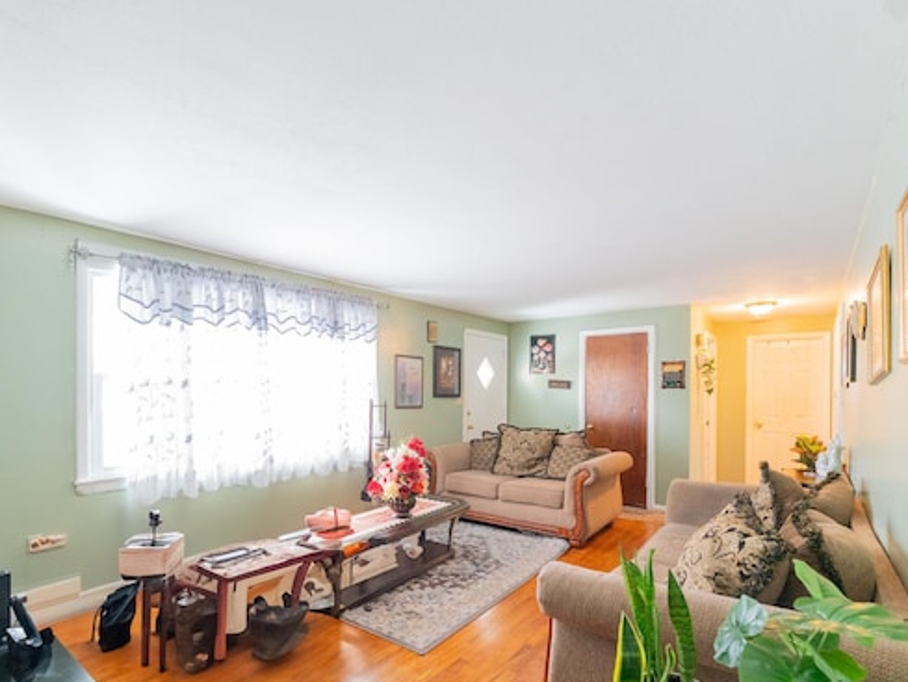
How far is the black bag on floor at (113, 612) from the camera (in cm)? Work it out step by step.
Edge pixels: (122, 583), (108, 652)
Real size ≈ 33.9 cm
Size in pixels = √((122 − 108)² + (652 − 583)²) = 70 px
Focal length ≈ 480 px
Depth = focal length × real size / size in pixels = 480 × 33.9 / 70 = 232.5 cm
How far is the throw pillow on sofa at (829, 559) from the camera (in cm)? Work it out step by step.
Edge pixels: (803, 503), (803, 595)
Real size ≈ 27.6 cm
Size in pixels = 595 − 503 = 92 px
Depth = focal length × real size / size in pixels = 480 × 27.6 / 92 = 144.0 cm
